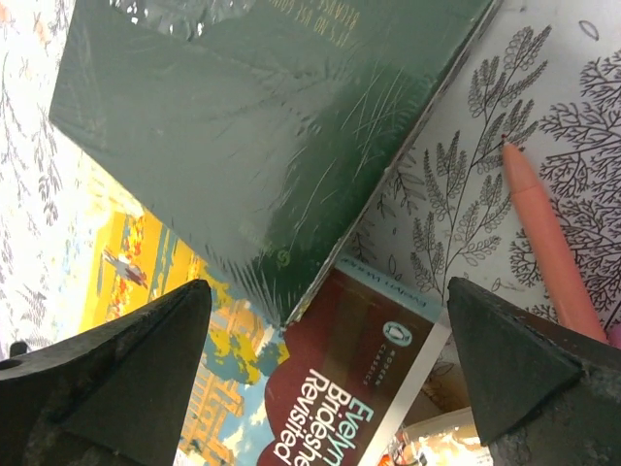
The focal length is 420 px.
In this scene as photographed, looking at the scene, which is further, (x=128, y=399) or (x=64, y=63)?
(x=64, y=63)

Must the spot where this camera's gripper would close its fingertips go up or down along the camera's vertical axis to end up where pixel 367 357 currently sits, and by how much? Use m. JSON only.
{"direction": "down", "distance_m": 0.026}

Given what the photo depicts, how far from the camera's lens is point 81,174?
214 millimetres

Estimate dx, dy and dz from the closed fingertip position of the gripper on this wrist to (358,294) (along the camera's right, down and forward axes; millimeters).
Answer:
(11, 2, 3)

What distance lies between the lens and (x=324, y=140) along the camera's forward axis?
0.443 ft

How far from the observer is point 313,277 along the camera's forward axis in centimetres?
14.7

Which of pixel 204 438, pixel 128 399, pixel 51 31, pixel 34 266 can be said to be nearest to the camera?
pixel 128 399

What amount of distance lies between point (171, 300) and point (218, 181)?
53mm

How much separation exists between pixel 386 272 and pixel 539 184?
0.246 ft

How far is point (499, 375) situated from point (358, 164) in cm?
7.2

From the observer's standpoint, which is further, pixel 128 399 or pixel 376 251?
pixel 376 251

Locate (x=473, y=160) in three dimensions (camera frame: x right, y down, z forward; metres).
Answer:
(0.060, -0.027, 0.152)

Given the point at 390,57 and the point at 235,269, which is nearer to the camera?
the point at 390,57

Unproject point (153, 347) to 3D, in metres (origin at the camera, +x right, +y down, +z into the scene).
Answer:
(-0.038, 0.028, 0.104)

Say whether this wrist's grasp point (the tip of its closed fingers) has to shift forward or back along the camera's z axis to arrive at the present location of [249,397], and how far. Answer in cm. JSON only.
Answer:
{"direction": "forward", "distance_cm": 3.6}

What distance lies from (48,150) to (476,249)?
1.030 ft

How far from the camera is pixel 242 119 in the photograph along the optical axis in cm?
14.7

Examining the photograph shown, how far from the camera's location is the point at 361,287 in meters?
0.152

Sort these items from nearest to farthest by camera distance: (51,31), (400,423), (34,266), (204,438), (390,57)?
1. (390,57)
2. (400,423)
3. (204,438)
4. (51,31)
5. (34,266)

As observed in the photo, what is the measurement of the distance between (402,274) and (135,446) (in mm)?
124

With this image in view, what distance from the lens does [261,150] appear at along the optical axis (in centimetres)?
14.6

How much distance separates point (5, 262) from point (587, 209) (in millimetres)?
513

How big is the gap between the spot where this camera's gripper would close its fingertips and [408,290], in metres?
0.029

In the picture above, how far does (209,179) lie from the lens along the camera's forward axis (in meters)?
0.159

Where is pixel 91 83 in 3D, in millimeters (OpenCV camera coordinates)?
(-91, -62, 178)

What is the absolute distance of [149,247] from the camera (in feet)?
0.655

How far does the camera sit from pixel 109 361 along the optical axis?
0.084 m
